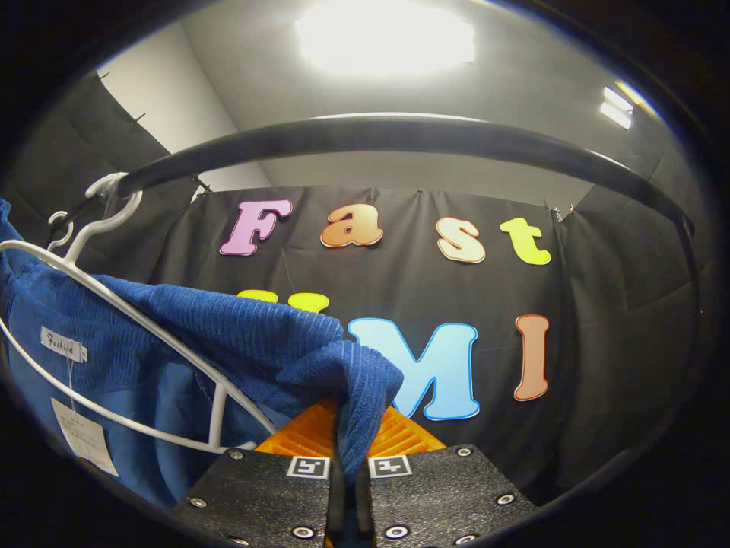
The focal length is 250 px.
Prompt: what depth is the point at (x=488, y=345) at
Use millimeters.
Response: About 566 mm.

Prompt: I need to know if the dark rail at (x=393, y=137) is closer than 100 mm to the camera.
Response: Yep.

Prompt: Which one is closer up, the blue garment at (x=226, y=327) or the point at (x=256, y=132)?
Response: The point at (x=256, y=132).

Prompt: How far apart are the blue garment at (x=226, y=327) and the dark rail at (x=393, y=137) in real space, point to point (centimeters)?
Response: About 12.6 cm.

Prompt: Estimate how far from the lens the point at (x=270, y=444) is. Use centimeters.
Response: About 7.2 cm.

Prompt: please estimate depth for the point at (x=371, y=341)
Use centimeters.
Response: About 59.4 cm.

